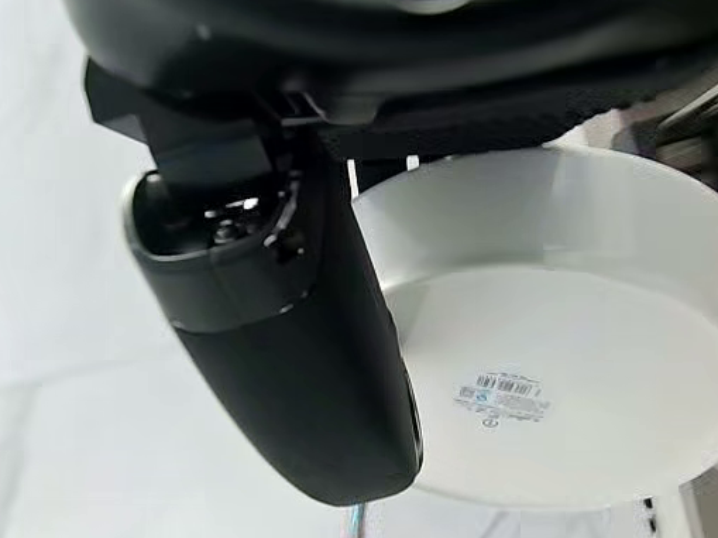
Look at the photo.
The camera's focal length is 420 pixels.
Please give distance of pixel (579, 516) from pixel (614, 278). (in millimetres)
474 millimetres
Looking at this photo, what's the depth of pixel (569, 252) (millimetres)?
117 millimetres
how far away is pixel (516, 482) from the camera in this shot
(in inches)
6.7 inches
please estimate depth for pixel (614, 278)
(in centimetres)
11.8 centimetres
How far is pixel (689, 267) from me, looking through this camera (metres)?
0.131 metres
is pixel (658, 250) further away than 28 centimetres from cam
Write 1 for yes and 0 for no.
0
